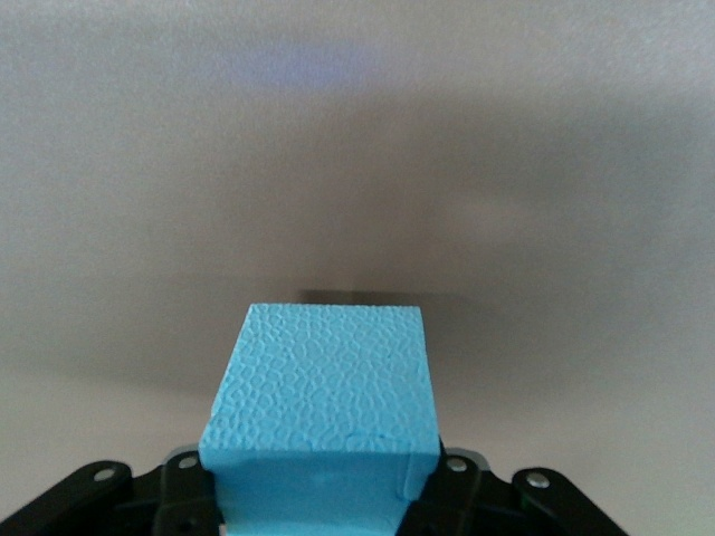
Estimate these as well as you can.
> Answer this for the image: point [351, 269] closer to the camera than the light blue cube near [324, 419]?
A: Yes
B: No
B: No
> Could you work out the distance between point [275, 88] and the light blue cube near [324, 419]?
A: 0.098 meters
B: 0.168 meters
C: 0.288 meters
A: 0.098 meters
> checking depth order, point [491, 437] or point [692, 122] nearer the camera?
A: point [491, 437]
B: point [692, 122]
B: point [692, 122]
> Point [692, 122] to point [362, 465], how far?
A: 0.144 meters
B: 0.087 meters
A: 0.144 meters
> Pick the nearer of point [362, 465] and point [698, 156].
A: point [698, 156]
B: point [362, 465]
B: point [362, 465]
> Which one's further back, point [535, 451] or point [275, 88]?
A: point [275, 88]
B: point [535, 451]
B: point [535, 451]
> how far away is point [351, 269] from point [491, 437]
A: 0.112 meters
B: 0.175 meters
A: 0.112 meters
